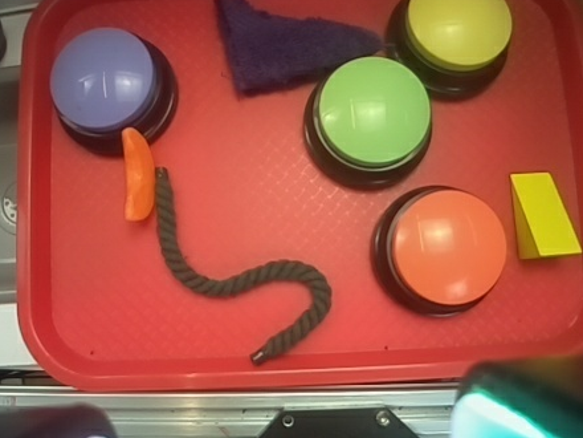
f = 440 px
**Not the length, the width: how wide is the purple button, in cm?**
about 7.1 centimeters

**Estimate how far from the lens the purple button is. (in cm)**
about 27.3 centimeters

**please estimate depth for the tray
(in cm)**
about 29.2 centimeters

